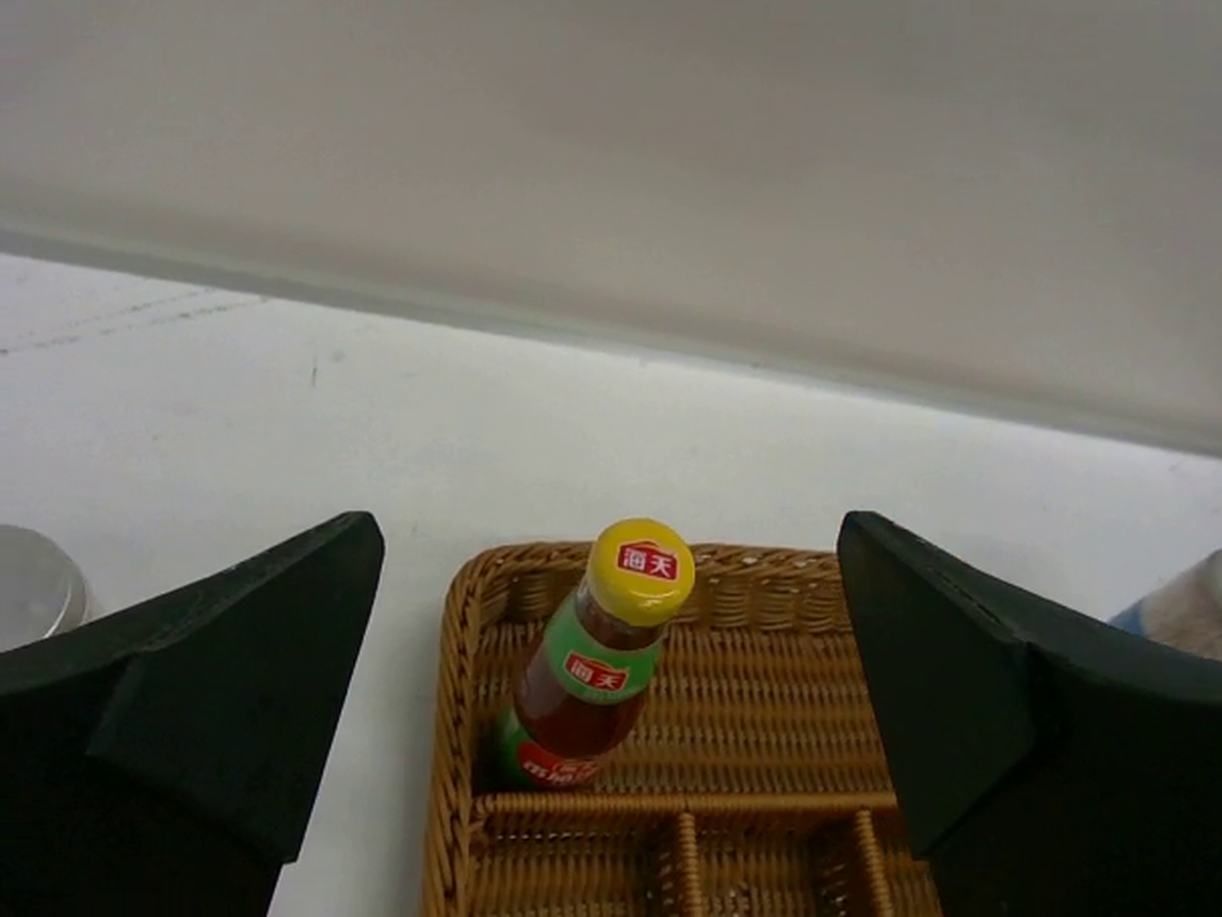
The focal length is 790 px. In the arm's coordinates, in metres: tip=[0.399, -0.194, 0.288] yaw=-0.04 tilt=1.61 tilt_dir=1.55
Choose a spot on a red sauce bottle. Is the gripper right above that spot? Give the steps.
Red sauce bottle: pixel (580, 679)
Where the gripper would land: (467, 873)
Error right in the picture ≈ 0.022 m
Error up in the picture ≈ 0.033 m
Picture right, in the arm's axes = (cos(yaw), sin(yaw)) = (cos(-0.04), sin(-0.04)) = (0.999, -0.040)
Picture up, in the arm's axes = (-sin(yaw), cos(yaw)) = (0.040, 0.999)
Move = error right × picture right + error up × picture up = 0.022 × (0.999, -0.040) + 0.033 × (0.040, 0.999) = (0.023, 0.032) m
Target = tip + move = (0.399, -0.194) + (0.023, 0.032) = (0.422, -0.162) m
Length of the move = √(0.023² + 0.032²) = 0.039 m
Lined up (within 0.02 m)? 0.039 ≥ 0.02, so no
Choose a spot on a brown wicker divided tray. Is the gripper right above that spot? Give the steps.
Brown wicker divided tray: pixel (742, 800)
Where the gripper would land: (467, 873)
Error right in the picture ≈ 0.110 m
Error up in the picture ≈ 0.024 m
Picture right, in the arm's axes = (cos(yaw), sin(yaw)) = (cos(-0.04), sin(-0.04)) = (0.999, -0.040)
Picture up, in the arm's axes = (-sin(yaw), cos(yaw)) = (0.040, 0.999)
Move = error right × picture right + error up × picture up = 0.110 × (0.999, -0.040) + 0.024 × (0.040, 0.999) = (0.111, 0.020) m
Target = tip + move = (0.399, -0.194) + (0.111, 0.020) = (0.510, -0.174) m
Length of the move = √(0.111² + 0.020²) = 0.113 m
Lined up (within 0.02 m)? 0.113 ≥ 0.02, so no
